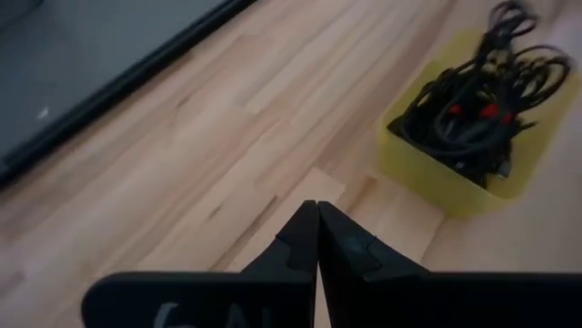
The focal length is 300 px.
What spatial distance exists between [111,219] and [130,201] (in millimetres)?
24

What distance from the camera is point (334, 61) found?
397mm

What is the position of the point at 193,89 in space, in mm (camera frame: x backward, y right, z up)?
(-381, -129, 100)

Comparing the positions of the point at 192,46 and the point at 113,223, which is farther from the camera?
the point at 192,46

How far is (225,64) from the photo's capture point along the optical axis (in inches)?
15.82

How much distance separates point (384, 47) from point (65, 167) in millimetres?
426

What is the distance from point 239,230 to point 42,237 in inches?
7.75

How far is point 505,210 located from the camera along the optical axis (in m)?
0.285

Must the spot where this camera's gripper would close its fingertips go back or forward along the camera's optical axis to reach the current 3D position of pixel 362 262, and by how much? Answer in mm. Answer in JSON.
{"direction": "back", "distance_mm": 46}

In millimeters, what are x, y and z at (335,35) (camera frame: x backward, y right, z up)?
(-425, 61, 191)

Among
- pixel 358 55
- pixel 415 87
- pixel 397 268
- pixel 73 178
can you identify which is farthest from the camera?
pixel 358 55

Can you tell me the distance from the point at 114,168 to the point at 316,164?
224 mm

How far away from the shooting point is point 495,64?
0.290m

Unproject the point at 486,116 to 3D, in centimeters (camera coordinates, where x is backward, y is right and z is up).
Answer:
(-27.3, 18.1, 4.7)

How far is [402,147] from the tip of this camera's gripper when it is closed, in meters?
0.190

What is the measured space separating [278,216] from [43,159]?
0.920 feet

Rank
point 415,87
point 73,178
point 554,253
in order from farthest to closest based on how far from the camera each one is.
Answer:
point 415,87, point 73,178, point 554,253

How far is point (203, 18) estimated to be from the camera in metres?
0.432

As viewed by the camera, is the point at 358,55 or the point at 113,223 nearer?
the point at 113,223

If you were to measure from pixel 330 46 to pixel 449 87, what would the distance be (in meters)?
0.180

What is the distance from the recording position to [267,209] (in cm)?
29.6

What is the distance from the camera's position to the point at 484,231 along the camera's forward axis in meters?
0.276

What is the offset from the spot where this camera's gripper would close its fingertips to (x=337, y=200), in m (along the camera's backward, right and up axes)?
(-0.188, 0.035, -0.015)

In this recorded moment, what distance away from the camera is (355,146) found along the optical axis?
32.9cm

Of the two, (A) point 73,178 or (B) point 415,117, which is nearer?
(B) point 415,117

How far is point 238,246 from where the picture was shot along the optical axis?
0.912ft

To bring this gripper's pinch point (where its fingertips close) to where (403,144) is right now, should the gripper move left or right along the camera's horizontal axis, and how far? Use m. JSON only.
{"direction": "right", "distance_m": 0.090}
